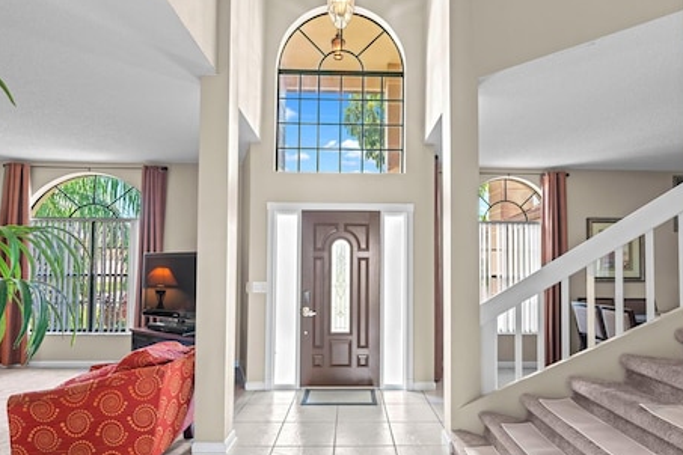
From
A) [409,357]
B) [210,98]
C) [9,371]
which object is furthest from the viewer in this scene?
[9,371]

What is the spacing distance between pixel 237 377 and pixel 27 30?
13.6 ft

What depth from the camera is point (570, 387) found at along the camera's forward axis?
3.14 meters

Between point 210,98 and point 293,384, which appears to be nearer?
point 210,98

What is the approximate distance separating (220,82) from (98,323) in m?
4.75

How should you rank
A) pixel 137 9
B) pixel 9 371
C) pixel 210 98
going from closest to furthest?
pixel 137 9 < pixel 210 98 < pixel 9 371

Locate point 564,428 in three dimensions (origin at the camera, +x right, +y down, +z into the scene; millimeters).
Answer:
(1290, 1164, 2633)

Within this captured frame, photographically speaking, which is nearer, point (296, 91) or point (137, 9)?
point (137, 9)

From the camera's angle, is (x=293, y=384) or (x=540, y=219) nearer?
(x=293, y=384)

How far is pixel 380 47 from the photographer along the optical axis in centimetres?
579

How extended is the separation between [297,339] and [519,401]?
2727 mm

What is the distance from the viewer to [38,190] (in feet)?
22.6

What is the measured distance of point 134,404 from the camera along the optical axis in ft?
9.12

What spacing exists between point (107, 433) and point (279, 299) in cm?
274

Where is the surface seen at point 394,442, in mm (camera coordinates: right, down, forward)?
(412, 1671, 3584)

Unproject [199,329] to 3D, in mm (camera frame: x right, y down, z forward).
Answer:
(-1017, 738, 3419)

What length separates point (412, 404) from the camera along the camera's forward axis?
15.2 feet

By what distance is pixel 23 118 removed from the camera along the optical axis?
199 inches

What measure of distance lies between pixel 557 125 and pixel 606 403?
3138 mm

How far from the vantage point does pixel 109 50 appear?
3.44m

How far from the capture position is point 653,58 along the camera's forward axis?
10.9ft

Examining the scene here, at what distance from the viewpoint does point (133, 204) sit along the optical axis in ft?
23.3

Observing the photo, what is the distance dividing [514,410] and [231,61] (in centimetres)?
331
